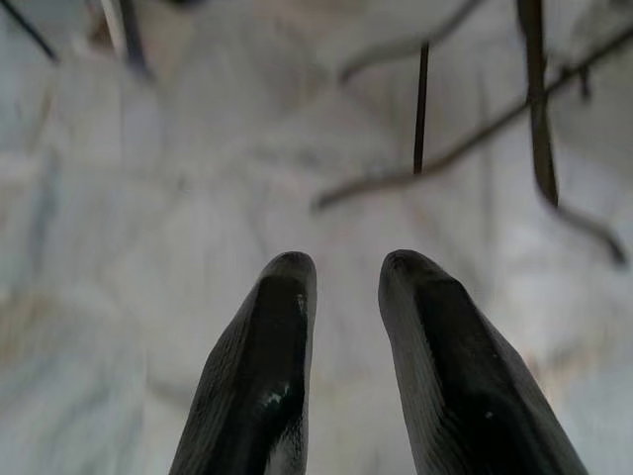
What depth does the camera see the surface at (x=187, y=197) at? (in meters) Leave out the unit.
0.898
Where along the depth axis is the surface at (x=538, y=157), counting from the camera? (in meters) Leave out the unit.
0.639
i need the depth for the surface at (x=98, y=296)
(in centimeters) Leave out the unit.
82.0
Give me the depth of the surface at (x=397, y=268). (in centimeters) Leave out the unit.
9.0
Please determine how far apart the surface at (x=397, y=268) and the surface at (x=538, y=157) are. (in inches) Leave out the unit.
25.8
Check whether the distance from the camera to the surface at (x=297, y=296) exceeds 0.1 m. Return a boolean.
False
